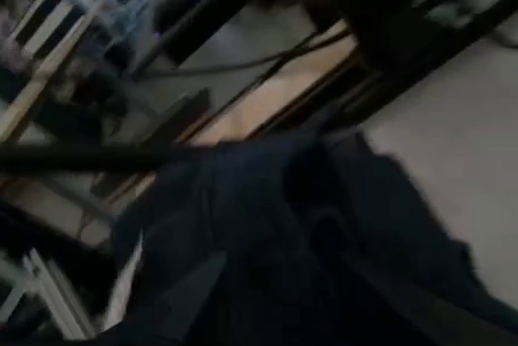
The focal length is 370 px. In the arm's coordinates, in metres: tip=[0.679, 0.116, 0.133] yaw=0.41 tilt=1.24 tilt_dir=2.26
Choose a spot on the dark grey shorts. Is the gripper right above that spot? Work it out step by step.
Dark grey shorts: pixel (280, 241)
Going straight down, the gripper lands at: (288, 270)
Offset right in the image ≈ 0.000 m
Offset up in the image ≈ 0.009 m
Image right, in the arm's axes = (cos(yaw), sin(yaw)) = (cos(0.41), sin(0.41)) = (0.917, 0.399)
Image up, in the arm's axes = (-sin(yaw), cos(yaw)) = (-0.399, 0.917)
Move = offset right * image right + offset up * image up = 0.000 * (0.917, 0.399) + 0.009 * (-0.399, 0.917) = (-0.004, 0.008) m
Goal = tip + move = (0.679, 0.116) + (-0.004, 0.008) = (0.675, 0.124) m
Distance to move = sqrt((-0.004)^2 + 0.008^2) = 0.009 m
Lined up (within 0.02 m)? 0.009 < 0.02, so yes
